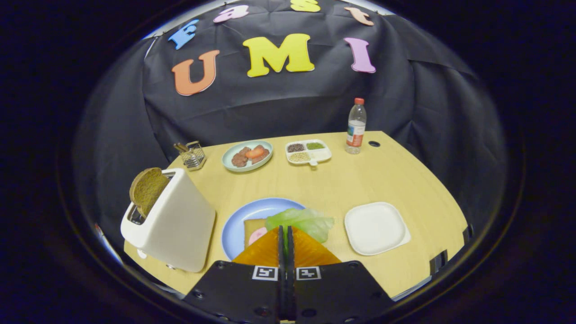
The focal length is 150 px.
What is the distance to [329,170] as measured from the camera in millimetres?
461

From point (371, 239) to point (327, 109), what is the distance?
766mm

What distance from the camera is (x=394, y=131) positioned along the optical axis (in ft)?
2.655

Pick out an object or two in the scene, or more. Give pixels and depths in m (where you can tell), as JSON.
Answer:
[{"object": "worktop", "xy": [359, 179], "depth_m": 0.409}, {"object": "toaster", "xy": [177, 222], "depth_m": 0.166}, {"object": "blue plate", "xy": [238, 220], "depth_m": 0.295}, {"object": "pink slice", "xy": [258, 234]}, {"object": "divided dish", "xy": [308, 152], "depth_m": 0.538}, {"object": "wire rack", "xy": [192, 155]}]

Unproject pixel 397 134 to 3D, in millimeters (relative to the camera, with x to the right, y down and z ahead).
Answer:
(754, -257, 818)

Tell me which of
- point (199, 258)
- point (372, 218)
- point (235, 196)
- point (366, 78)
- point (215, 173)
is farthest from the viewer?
point (366, 78)

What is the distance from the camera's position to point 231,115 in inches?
28.28

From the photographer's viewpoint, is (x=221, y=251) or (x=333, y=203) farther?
(x=333, y=203)

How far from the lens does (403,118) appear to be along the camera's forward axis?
28.57 inches

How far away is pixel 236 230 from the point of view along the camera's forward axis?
0.895 ft

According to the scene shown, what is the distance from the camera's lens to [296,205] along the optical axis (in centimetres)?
31.1

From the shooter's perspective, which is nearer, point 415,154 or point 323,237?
point 323,237

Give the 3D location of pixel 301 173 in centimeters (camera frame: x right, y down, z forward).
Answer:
(3.0, 2.8, 46.5)

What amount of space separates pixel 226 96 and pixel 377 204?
867 millimetres

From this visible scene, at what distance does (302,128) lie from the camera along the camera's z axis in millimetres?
819

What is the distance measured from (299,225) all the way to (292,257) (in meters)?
0.068

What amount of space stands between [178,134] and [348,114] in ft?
3.531

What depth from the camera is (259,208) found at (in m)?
0.328
